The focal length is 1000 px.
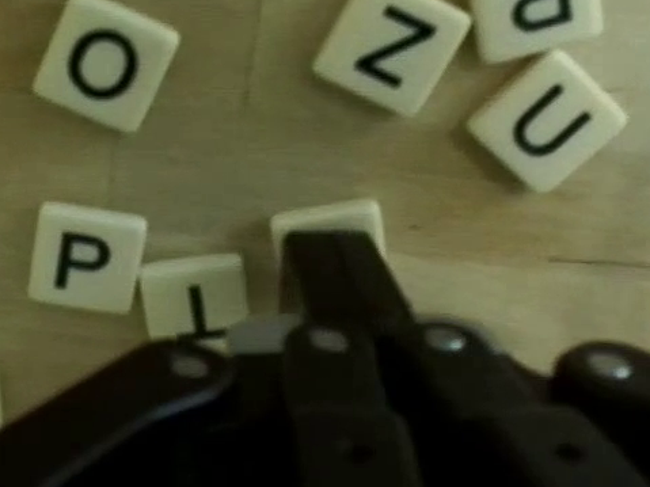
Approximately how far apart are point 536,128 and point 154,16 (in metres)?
0.064

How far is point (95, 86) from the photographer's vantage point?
15.5 centimetres

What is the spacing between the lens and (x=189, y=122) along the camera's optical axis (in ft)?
0.539

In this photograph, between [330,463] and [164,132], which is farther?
[164,132]

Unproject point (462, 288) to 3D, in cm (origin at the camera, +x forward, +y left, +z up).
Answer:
(18.6, -2.4, -0.8)

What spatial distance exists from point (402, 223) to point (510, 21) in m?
0.039

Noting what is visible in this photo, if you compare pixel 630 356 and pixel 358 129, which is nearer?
pixel 630 356

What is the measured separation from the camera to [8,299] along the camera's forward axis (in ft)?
0.572

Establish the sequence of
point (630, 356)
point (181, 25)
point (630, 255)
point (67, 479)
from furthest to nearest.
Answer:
1. point (630, 255)
2. point (181, 25)
3. point (630, 356)
4. point (67, 479)

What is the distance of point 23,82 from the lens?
157 millimetres

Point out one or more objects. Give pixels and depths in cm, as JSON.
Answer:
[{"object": "tile", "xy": [330, 217], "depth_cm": 17.5}]

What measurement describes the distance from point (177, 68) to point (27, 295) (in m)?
0.050

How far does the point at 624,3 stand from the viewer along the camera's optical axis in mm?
166

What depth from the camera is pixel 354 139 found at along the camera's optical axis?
0.558 feet

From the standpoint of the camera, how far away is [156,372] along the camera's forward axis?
4.57 inches

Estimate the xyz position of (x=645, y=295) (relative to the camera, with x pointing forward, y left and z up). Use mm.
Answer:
(192, -56, -9)

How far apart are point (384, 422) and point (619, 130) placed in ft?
0.298

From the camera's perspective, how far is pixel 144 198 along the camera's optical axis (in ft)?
0.556
